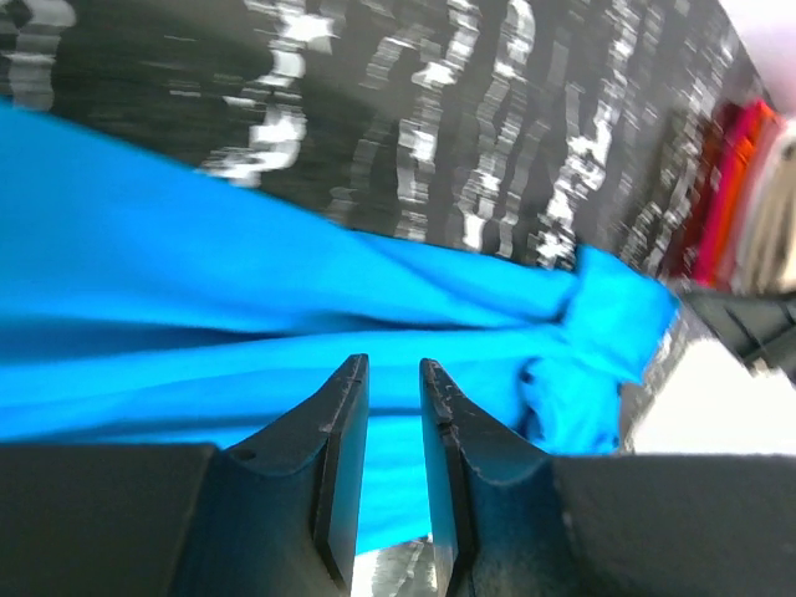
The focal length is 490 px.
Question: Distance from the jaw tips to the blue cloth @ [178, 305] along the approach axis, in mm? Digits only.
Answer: 41

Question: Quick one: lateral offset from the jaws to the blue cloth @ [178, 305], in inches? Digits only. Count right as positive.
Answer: -3.4

